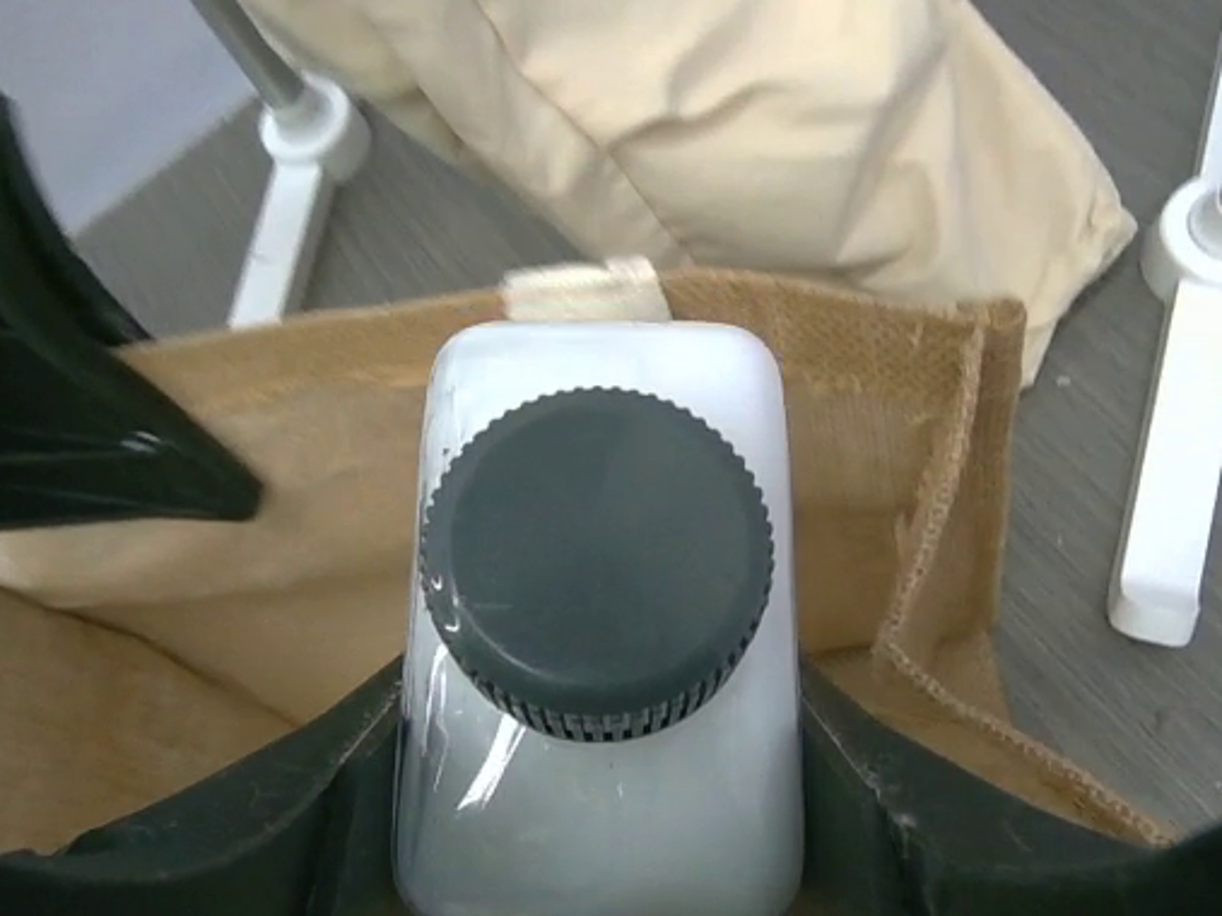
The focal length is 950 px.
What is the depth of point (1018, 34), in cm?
48.1
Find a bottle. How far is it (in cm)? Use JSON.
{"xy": [596, 794], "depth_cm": 10.3}
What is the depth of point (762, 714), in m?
0.106
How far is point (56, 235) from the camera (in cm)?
24.0
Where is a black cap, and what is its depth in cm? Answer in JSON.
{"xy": [596, 562], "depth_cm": 9.3}
